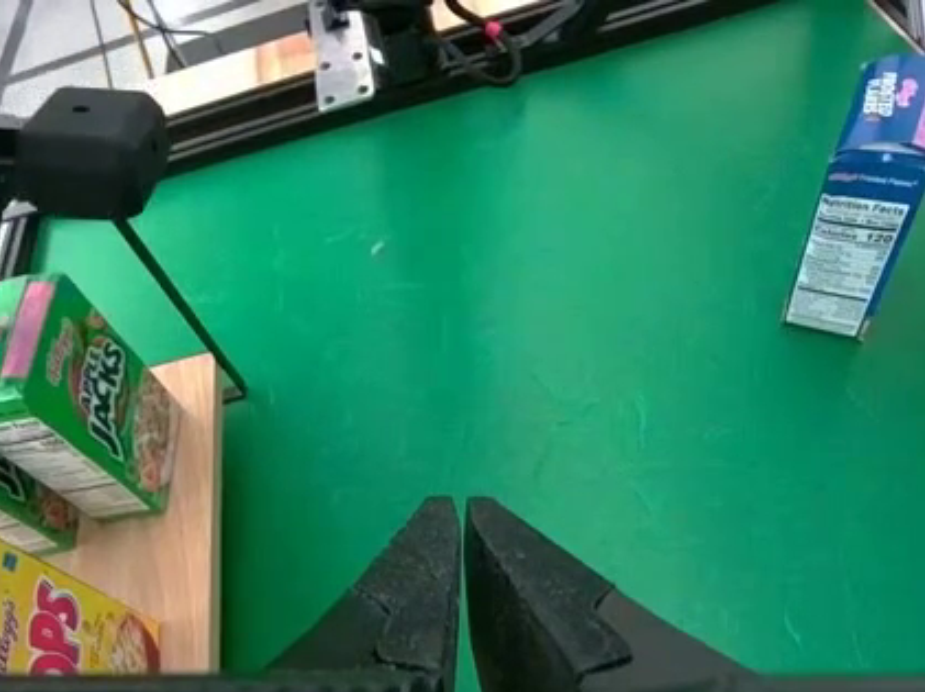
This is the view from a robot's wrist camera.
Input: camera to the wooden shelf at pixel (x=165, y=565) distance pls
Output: ~37.3 cm
